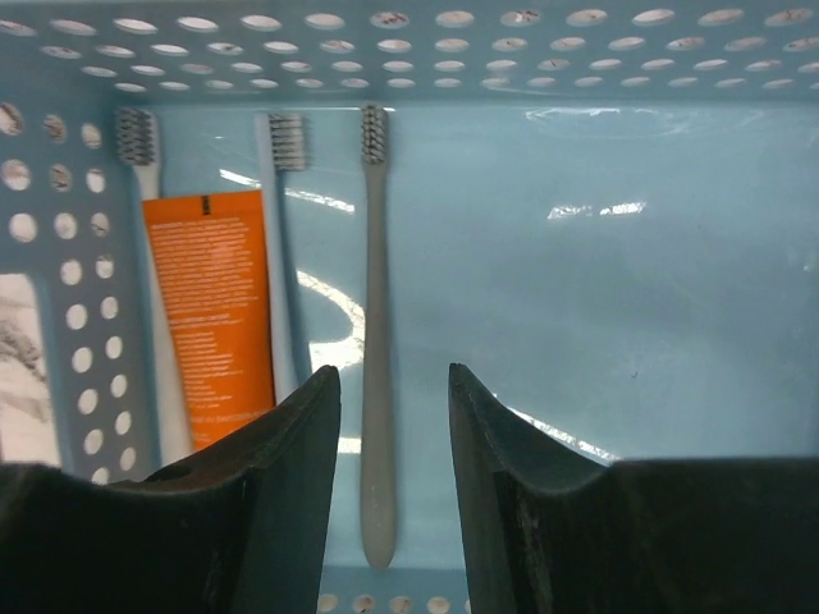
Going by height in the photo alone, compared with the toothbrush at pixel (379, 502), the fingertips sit higher.
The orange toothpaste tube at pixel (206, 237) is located 9.0 cm from the end effector's fingertips.
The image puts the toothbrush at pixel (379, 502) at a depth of 20.3 cm.
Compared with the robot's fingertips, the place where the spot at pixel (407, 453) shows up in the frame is lower.
